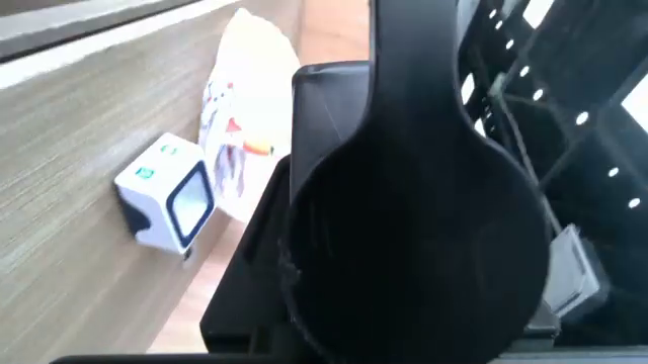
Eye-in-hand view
Depth of the pack at 248,106 from the viewer?
Answer:
0.496 meters
how far away is the point at 91,216 from the camera in this shot
Answer:
0.331 meters
How far is the pack at 248,106 from the scanner at 167,192?
Answer:
0.195 meters
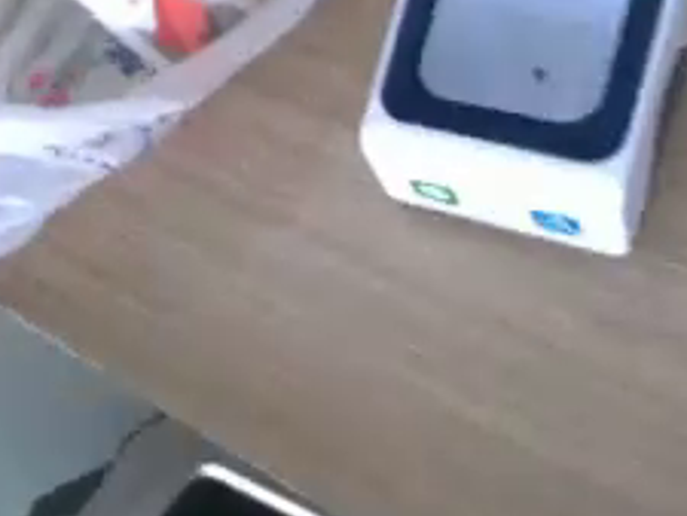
Depth of the point at 654,459 from the viewer?
Answer:
0.352 meters
how far away is the point at 639,83 from the camera in this shot
Answer:
0.324 meters
How far is the point at 654,459 from the point at 682,435?
Answer:
0.012 meters
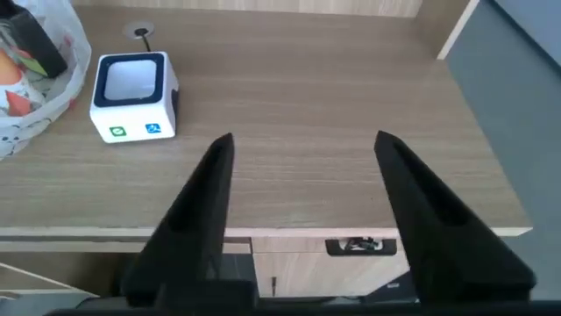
Depth of the scanner at 133,95 from the viewer?
Answer:
0.371 meters
how far away is the point at 240,100 from the camera in this shot
Answer:
0.455 meters
How far is the bag at 35,96 from the scanner at 133,95?
Answer:
0.138 meters
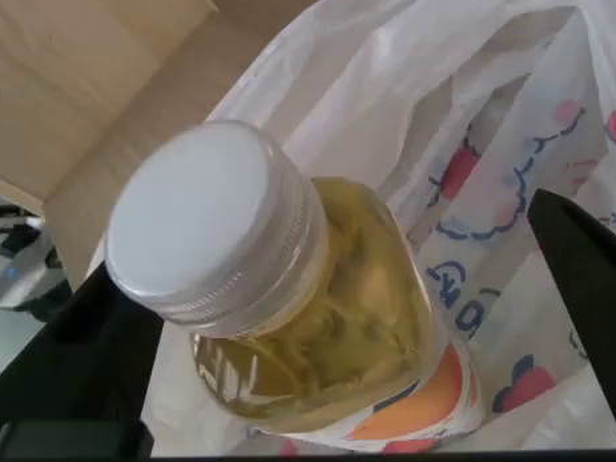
Depth of the white cap at 205,219 from the viewer?
Answer:
0.071 meters
how far away is the point at 600,278 from the camera in this shot
Answer:
0.085 meters
How far is the white cap at 205,219 from the point at 220,184?
Answer:
0.006 meters
